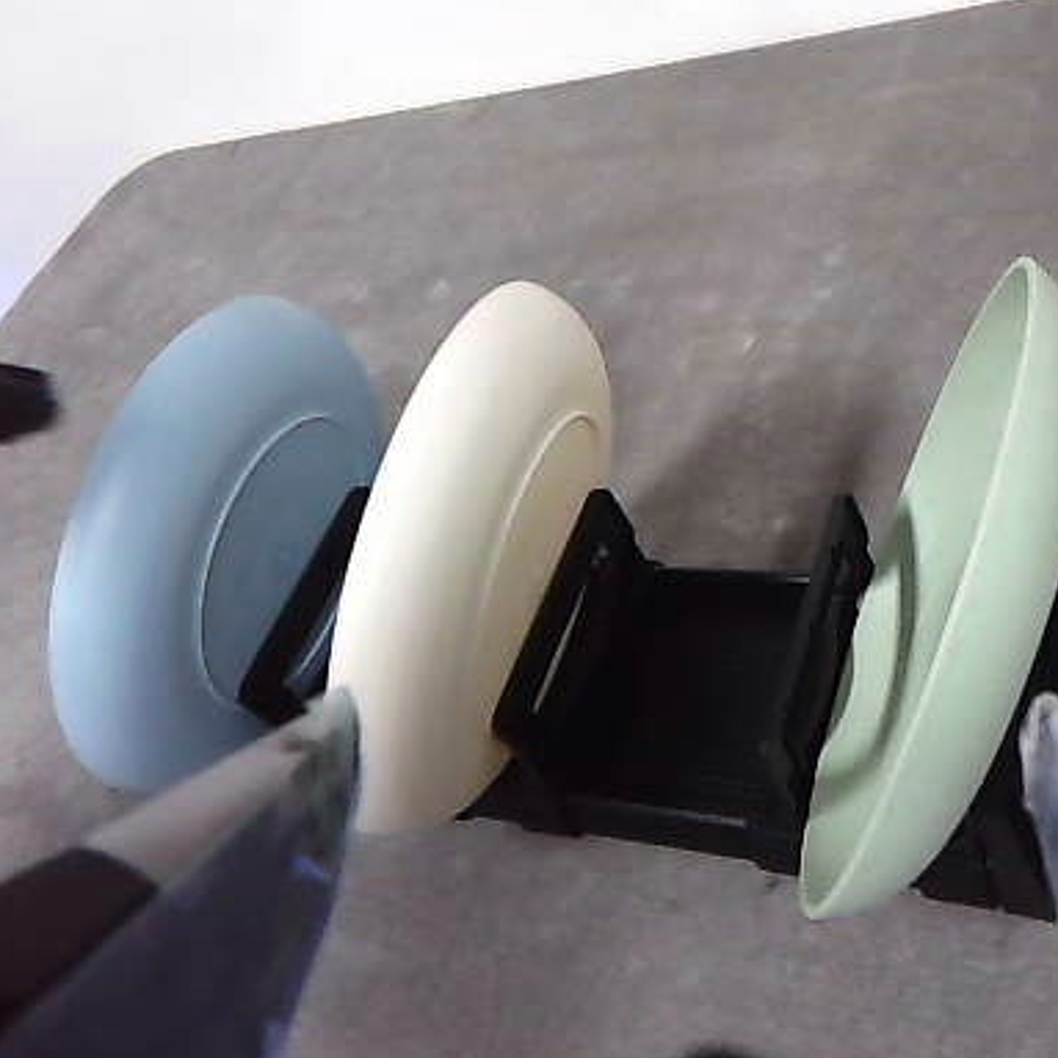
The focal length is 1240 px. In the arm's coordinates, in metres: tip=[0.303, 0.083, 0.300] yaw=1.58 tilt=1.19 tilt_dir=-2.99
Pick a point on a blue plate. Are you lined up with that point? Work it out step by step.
Blue plate: pixel (169, 529)
Spot straight below the gripper: below the image
Offset right in the image ~ -0.231 m
Offset up in the image ~ 0.215 m
Image right, in the arm's axes = (cos(yaw), sin(yaw)) = (cos(1.58), sin(1.58)) = (-0.009, 1.000)
Image up, in the arm's axes = (-sin(yaw), cos(yaw)) = (-1.000, -0.009)
Move = offset right * image right + offset up * image up = -0.231 * (-0.009, 1.000) + 0.215 * (-1.000, -0.009) = (-0.213, -0.233) m
Goal = tip + move = (0.303, 0.083) + (-0.213, -0.233) = (0.090, -0.150) m
Distance to move = sqrt((-0.213)**2 + (-0.233)**2) = 0.316 m
Lined up (within 0.02 m)? 0.316 >= 0.02, so no
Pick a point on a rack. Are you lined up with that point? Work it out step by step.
Rack: pixel (678, 689)
Spot straight below the gripper: below the image
Offset right in the image ~ -0.101 m
Offset up in the image ~ 0.221 m
Image right, in the arm's axes = (cos(yaw), sin(yaw)) = (cos(1.58), sin(1.58)) = (-0.009, 1.000)
Image up, in the arm's axes = (-sin(yaw), cos(yaw)) = (-1.000, -0.009)
Move = offset right * image right + offset up * image up = -0.101 * (-0.009, 1.000) + 0.221 * (-1.000, -0.009) = (-0.220, -0.103) m
Goal = tip + move = (0.303, 0.083) + (-0.220, -0.103) = (0.083, -0.020) m
Distance to move = sqrt((-0.220)**2 + (-0.103)**2) = 0.243 m
Lined up (within 0.02 m)? 0.243 >= 0.02, so no
